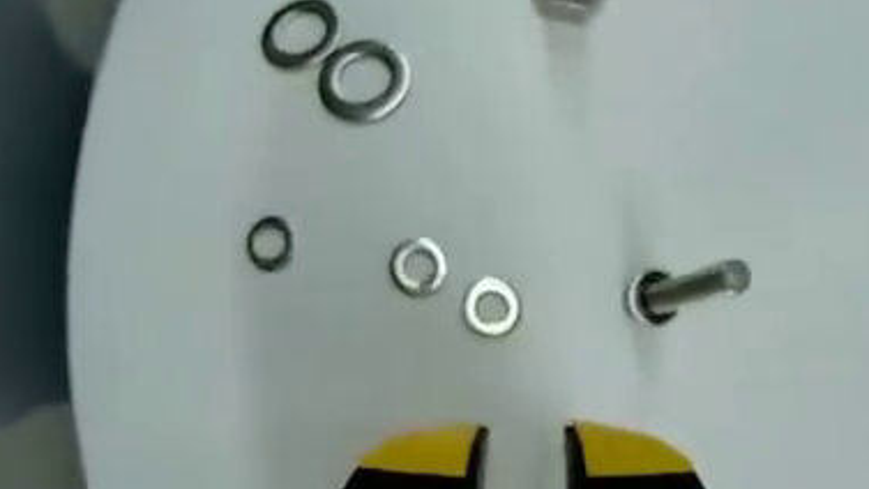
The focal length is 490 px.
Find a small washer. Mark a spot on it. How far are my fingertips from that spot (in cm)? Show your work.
Where the fingertips would meet: at (524, 435), depth ≈ 12.5 cm
Small washer: at (489, 287), depth ≈ 15.7 cm
Ahead = object depth - fingertip depth = 15.7 - 12.5 = 3.2 cm
Right of the fingertips ≈ -1.1 cm
Down from the fingertips ≈ -3.7 cm
Straight-line distance = √(ahead² + right² + down²) = √(3.2² + (-1.1)² + (-3.7)²) = 5.0 cm
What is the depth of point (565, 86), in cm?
18.1
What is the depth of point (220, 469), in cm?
12.9
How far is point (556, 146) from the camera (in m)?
0.174
